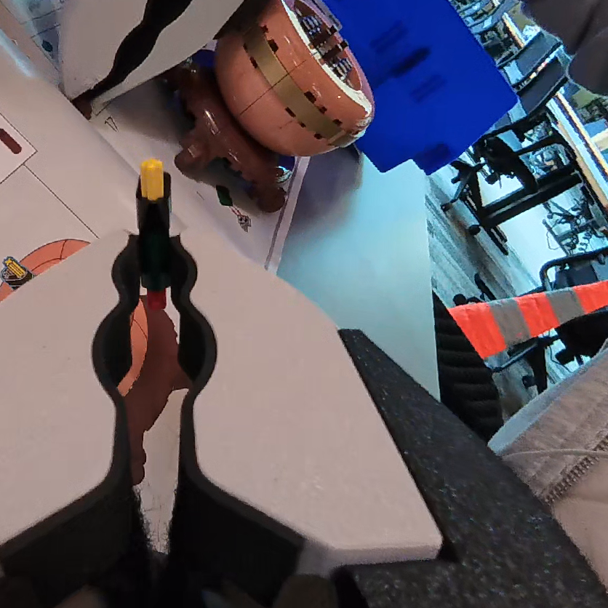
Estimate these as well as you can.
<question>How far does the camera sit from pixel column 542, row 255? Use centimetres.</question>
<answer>498 cm.</answer>
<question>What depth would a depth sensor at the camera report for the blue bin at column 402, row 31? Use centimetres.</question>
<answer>41 cm.</answer>
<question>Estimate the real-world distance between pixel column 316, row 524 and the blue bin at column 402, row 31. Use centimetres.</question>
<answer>41 cm.</answer>
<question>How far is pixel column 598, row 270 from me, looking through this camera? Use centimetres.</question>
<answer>305 cm.</answer>
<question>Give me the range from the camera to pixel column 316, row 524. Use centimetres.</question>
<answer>7 cm.</answer>
